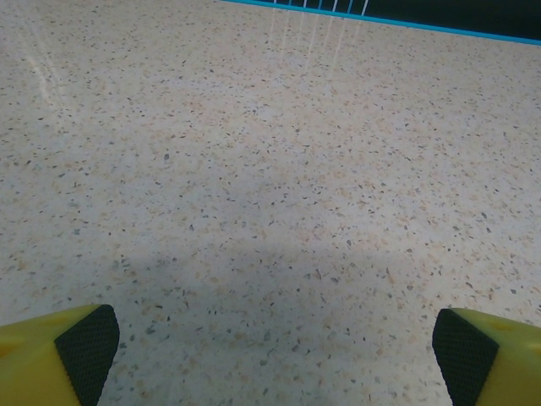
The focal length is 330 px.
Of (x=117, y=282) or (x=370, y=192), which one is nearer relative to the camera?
(x=117, y=282)

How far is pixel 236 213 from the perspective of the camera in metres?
0.194

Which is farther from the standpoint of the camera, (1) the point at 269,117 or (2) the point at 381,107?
(2) the point at 381,107

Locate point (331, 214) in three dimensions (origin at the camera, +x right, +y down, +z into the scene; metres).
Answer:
(0.037, 0.007, 0.202)

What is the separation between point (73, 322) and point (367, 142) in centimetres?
21.9

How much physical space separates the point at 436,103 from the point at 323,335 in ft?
0.765

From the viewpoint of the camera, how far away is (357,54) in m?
0.326

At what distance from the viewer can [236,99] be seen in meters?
0.260

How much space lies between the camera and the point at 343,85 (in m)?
0.289

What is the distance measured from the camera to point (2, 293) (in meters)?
0.153

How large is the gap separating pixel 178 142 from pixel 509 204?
0.756ft

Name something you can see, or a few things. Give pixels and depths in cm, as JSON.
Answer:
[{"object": "desk", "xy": [270, 153], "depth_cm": 22.8}]

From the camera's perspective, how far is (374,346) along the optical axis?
15.7 centimetres

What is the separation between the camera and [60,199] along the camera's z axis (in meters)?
0.187

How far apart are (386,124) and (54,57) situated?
27.7 cm

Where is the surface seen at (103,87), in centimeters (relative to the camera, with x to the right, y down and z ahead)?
(-12.9, -8.8, 25.1)

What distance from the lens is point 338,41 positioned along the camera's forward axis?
340 mm

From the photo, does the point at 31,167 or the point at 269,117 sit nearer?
the point at 31,167
